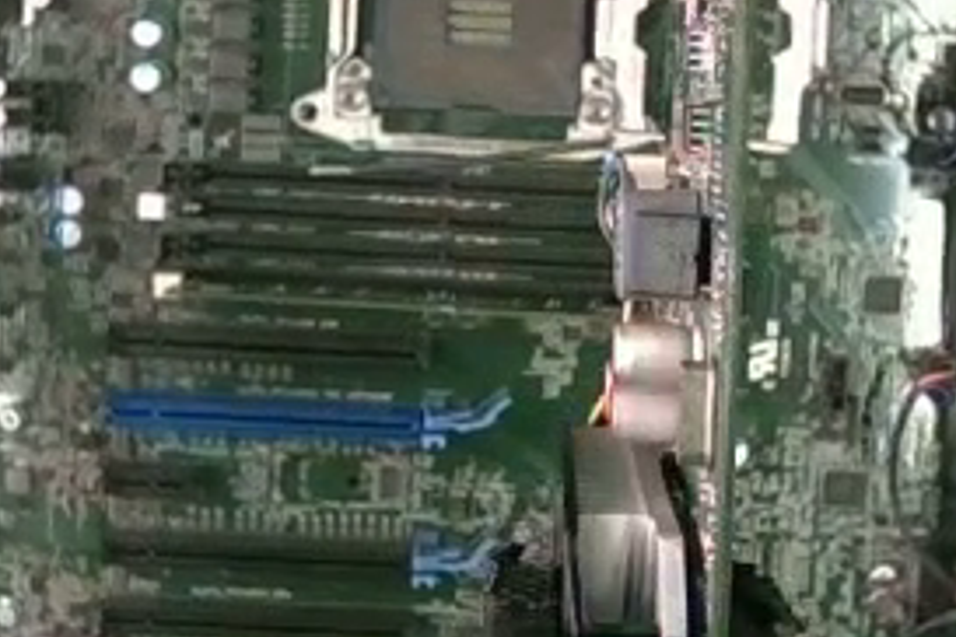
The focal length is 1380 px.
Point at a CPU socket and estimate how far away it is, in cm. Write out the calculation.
Pixel: (478, 33)
Edge pixels: (329, 17), (634, 25)
Size in the image = sqrt((634 - 329)**2 + (25 - 17)**2) = 305 px
Physical size ~ 8.6 cm
Distance from the camera = focal length * physical size / size in the image = 1380 * 8.6 / 305 = 38.9 cm
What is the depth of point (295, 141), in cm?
39.3
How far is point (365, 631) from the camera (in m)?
0.402
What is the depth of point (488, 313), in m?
0.397
